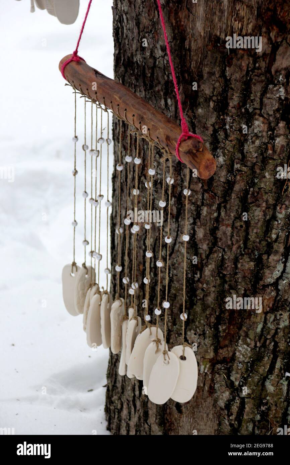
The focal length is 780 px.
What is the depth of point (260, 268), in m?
1.050
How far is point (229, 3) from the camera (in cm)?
95.1
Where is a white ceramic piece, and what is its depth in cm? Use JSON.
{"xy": [185, 375], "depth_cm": 98.4}
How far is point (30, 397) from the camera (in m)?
1.356
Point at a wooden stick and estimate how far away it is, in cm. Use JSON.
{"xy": [138, 115], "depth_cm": 95.2}
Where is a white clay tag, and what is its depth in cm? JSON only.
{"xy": [123, 349], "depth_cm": 104.0}
